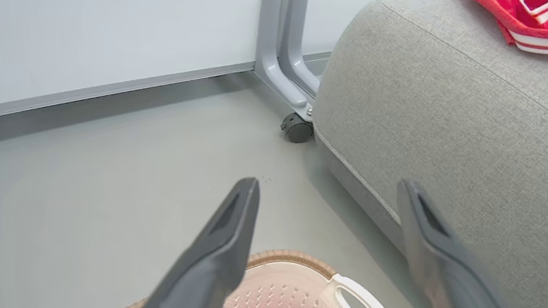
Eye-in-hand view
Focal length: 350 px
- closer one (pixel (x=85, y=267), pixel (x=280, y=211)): pixel (x=85, y=267)
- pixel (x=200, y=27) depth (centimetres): 64.3
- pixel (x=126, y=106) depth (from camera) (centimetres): 70.9
